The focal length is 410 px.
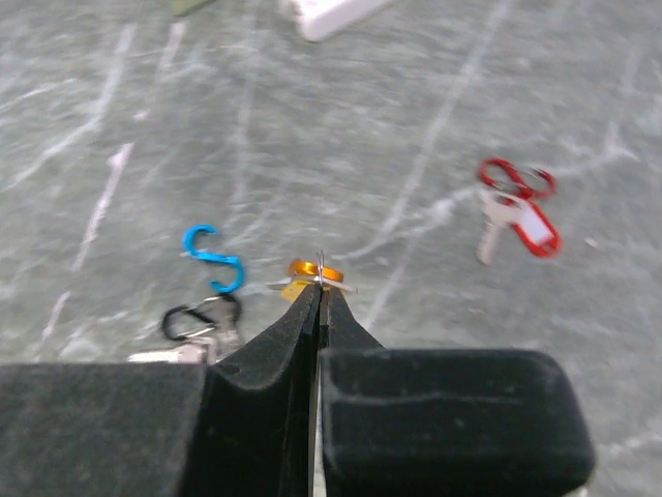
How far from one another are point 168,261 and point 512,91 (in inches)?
11.06

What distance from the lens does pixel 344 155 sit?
11.56 inches

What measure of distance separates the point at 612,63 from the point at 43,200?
440mm

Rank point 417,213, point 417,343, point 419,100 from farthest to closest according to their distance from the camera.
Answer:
point 419,100, point 417,213, point 417,343

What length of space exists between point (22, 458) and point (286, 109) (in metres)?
0.30

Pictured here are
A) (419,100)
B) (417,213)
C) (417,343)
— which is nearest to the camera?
(417,343)

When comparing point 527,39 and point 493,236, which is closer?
point 493,236

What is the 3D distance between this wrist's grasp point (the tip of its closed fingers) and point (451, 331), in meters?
0.14

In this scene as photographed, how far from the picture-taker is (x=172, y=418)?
3.1 cm

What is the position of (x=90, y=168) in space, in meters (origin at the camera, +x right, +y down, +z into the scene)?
(-0.180, -0.056, 0.291)

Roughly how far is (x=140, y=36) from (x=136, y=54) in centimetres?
1.8

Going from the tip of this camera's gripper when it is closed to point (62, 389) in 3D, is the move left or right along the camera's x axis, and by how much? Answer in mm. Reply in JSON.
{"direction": "left", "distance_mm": 19}

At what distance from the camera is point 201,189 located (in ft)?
0.94

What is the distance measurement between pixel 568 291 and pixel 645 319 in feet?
0.17

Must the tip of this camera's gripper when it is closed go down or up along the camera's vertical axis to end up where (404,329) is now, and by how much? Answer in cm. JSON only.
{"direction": "down", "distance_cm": 3.6}

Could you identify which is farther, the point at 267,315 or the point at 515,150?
the point at 515,150

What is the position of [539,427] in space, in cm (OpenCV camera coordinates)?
(1.5, 1.4, 3.0)

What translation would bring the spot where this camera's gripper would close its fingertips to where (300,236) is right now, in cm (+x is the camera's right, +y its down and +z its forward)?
(-2.3, -2.3, 12.6)

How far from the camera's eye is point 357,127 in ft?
0.98

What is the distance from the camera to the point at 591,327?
10.12 inches

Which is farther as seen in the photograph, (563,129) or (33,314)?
(563,129)

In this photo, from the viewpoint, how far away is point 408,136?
11.73 inches

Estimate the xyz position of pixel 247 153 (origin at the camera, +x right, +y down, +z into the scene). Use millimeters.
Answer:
(-66, -66, 294)

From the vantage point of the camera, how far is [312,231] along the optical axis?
0.28 metres

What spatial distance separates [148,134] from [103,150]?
0.03 m

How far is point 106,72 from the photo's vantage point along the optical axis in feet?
1.04

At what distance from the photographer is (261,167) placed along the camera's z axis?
0.29 metres
